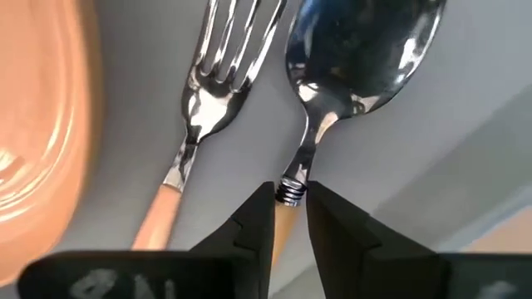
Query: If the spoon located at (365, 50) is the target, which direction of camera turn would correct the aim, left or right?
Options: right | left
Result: right
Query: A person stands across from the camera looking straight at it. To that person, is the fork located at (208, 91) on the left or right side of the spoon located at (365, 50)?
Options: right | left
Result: right
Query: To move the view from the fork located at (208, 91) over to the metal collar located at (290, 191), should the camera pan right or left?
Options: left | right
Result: right
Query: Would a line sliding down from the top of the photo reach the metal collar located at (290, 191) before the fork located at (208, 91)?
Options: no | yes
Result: no
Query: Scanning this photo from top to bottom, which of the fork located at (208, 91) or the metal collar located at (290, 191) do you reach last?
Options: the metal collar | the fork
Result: the metal collar
